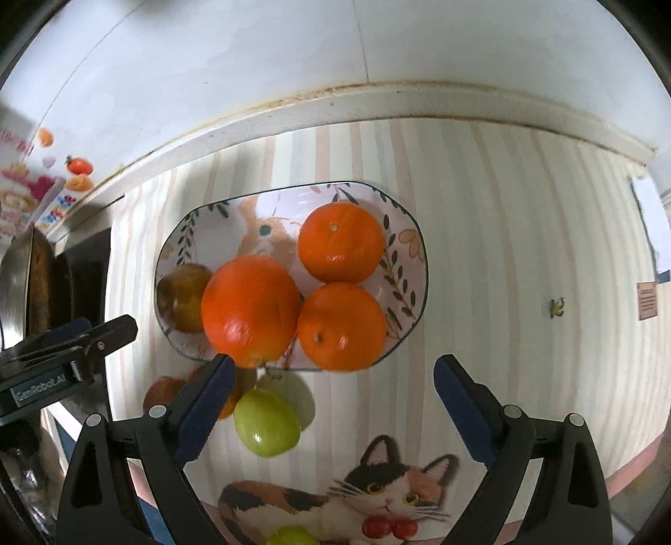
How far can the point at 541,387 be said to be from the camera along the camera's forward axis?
175mm

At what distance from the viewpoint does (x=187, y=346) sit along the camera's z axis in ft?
0.744

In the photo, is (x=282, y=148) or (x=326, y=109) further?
(x=282, y=148)

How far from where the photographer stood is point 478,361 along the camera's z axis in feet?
0.639

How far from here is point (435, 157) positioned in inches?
9.05

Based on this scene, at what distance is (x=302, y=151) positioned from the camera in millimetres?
260

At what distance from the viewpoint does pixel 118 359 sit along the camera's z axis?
0.919 feet

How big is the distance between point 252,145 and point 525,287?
0.340 metres

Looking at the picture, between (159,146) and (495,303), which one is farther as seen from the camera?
(159,146)

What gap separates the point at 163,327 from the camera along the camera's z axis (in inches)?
9.07

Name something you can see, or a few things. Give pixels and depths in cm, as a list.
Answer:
- green fruit [266,421]: 17.7 cm
- brown apple [185,298]: 19.1 cm
- patterned bowl [403,235]: 20.3 cm

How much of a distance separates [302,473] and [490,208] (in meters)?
0.320

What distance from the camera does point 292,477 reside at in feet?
0.686

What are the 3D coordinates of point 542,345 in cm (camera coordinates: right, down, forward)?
(19.7, 5.8, 18.2)

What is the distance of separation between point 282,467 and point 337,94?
1.274 feet

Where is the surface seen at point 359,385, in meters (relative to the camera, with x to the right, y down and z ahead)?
(0.022, 0.087, 0.213)

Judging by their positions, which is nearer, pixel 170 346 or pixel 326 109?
pixel 326 109

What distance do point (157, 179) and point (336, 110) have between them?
28.6 cm
